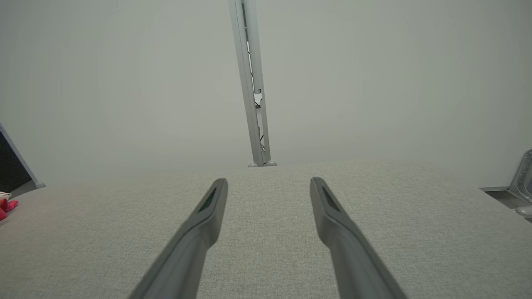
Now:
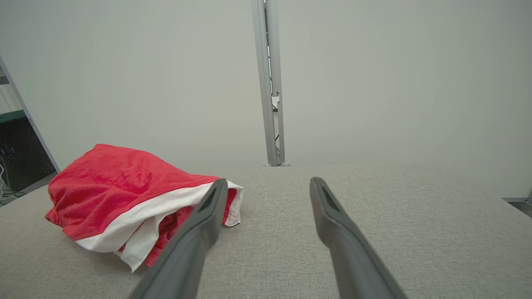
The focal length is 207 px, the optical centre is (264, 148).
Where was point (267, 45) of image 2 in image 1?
[247, 40]
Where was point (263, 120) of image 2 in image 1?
[245, 117]
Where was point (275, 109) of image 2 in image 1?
[258, 105]
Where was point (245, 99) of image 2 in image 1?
[226, 97]
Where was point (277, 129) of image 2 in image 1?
[261, 127]
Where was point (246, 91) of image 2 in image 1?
[227, 89]
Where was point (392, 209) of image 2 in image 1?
[376, 208]
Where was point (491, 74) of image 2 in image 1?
[471, 66]
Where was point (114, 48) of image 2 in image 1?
[84, 47]
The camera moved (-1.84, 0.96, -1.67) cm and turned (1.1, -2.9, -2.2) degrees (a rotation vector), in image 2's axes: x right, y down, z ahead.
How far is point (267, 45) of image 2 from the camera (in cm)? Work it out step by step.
Same point in image 1: (247, 40)
Lens distortion: small
Without the rotation = (247, 40) rotated by (-1.1, 2.9, 2.2) degrees = (262, 45)
Disparity in x = 262 − 267 = -5 px, too small to triangulate
Depth by eye ≈ 64.1 cm
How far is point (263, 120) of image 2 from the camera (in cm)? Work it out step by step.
Same point in image 1: (245, 117)
Lens distortion: small
Without the rotation = (245, 117) rotated by (-1.1, 2.9, 2.2) degrees = (257, 121)
Disparity in x = 257 − 263 = -6 px, too small to triangulate
Depth by eye ≈ 72.1 cm
